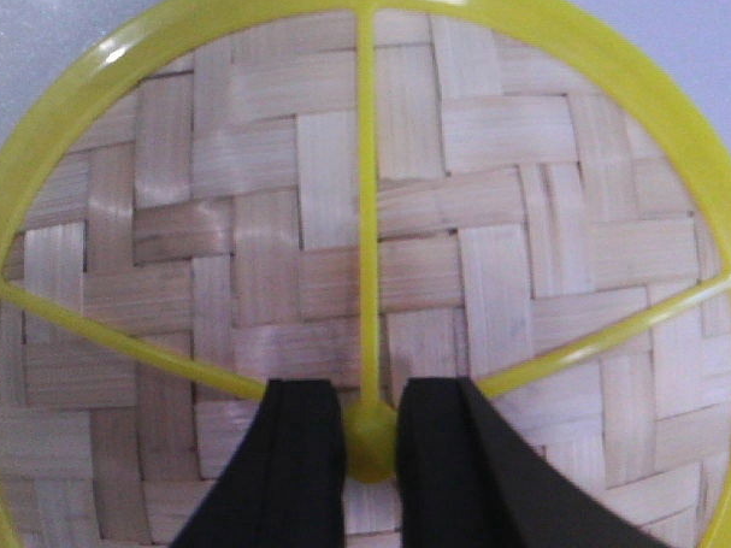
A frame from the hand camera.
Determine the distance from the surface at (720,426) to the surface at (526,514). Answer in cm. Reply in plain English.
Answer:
approx 11 centimeters
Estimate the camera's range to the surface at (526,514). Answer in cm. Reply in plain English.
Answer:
7 centimeters or so.
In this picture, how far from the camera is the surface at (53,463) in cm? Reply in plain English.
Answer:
Roughly 15 centimeters from the viewpoint.
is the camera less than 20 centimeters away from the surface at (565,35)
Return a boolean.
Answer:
True
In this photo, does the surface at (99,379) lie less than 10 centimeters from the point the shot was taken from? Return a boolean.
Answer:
False
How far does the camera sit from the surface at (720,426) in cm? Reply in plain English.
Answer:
I'd estimate 16 centimeters.
